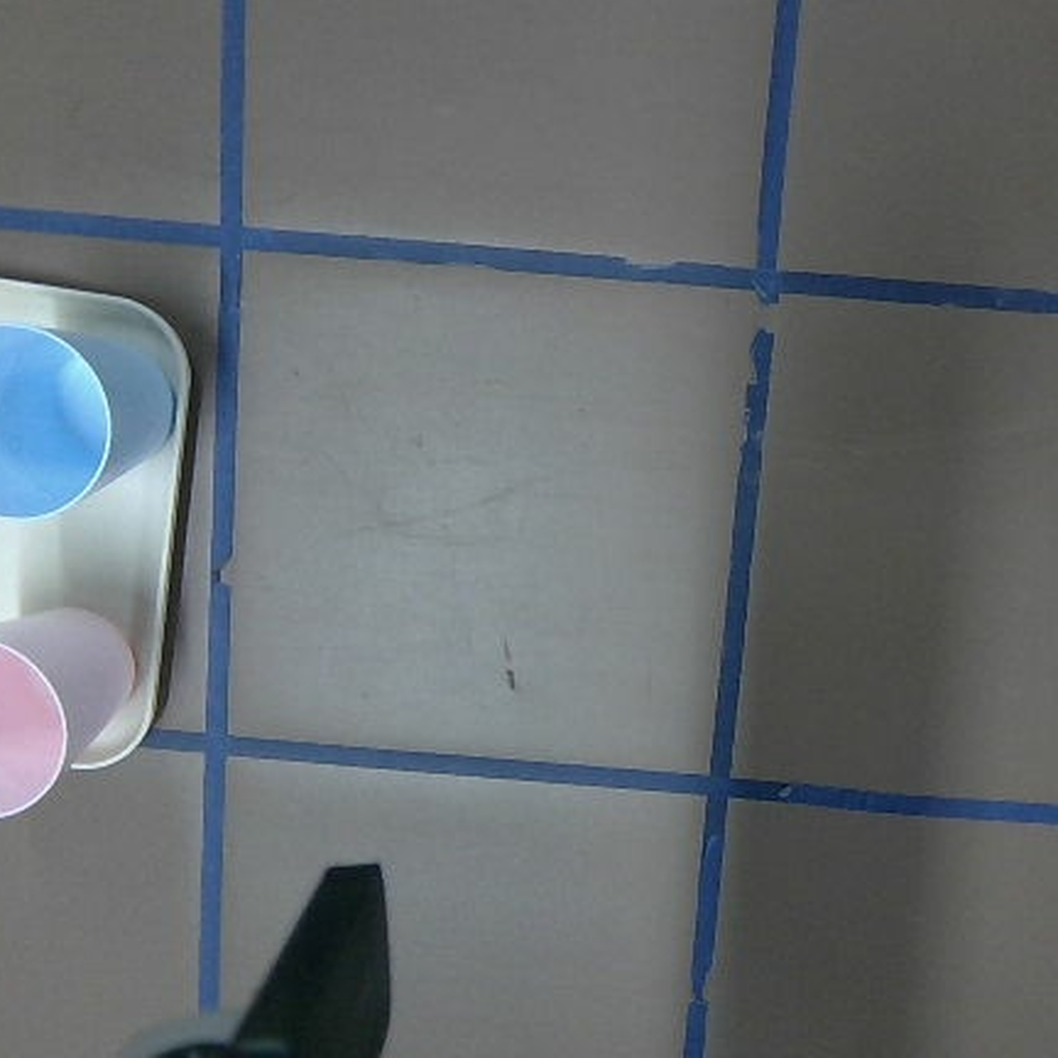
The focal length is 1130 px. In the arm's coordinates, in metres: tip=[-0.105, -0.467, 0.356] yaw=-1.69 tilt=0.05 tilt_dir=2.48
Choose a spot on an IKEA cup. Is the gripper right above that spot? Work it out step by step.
IKEA cup: pixel (35, 415)
Spot straight below the gripper: (687, 481)
Error right in the picture ~ -0.286 m
Error up in the picture ~ 0.035 m
Picture right, in the arm's axes = (cos(yaw), sin(yaw)) = (cos(-1.69), sin(-1.69)) = (-0.119, -0.993)
Picture up, in the arm's axes = (-sin(yaw), cos(yaw)) = (0.993, -0.119)
Move = error right * picture right + error up * picture up = -0.286 * (-0.119, -0.993) + 0.035 * (0.993, -0.119) = (0.069, 0.280) m
Goal = tip + move = (-0.105, -0.467) + (0.069, 0.280) = (-0.036, -0.187) m
Distance to move = sqrt(0.069**2 + 0.280**2) = 0.288 m
Lined up (within 0.02 m)? 0.288 >= 0.02, so no
